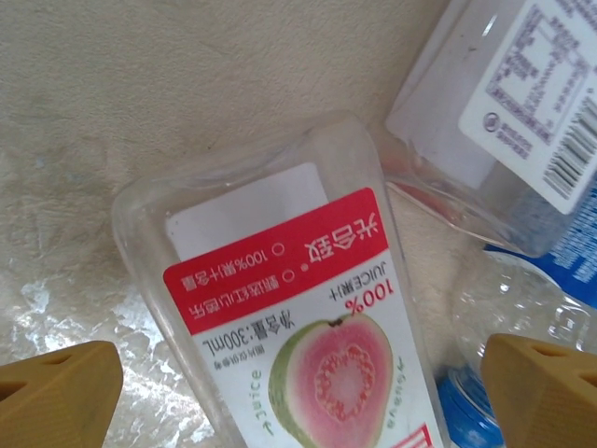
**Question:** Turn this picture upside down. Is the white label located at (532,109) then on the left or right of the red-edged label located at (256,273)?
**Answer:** left

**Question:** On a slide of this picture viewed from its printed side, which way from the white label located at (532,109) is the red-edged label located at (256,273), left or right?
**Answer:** left

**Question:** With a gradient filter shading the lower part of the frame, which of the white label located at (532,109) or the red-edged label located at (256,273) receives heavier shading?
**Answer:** the red-edged label

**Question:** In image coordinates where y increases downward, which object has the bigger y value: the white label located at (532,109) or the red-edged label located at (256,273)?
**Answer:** the red-edged label

